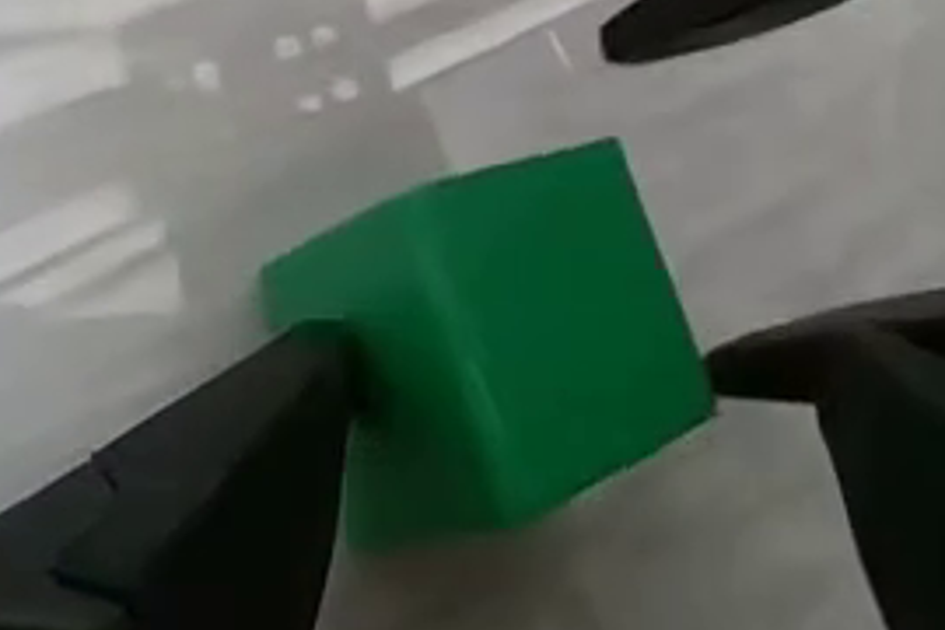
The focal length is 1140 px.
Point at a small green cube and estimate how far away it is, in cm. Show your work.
Location: (491, 334)
Edges: (425, 183), (548, 511)
Apparent size = √((548 − 425)² + (511 − 183)²) = 350 px
Actual size ≈ 2.9 cm
Distance = focal length × actual size ÷ apparent size = 1140 × 2.9 ÷ 350 = 9.4 cm
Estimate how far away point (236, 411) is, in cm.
8.0
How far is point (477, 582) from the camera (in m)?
0.12
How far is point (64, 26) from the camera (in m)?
0.11
